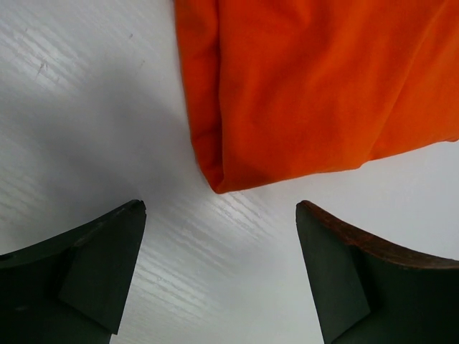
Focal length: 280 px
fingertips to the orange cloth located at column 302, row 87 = 8 centimetres.
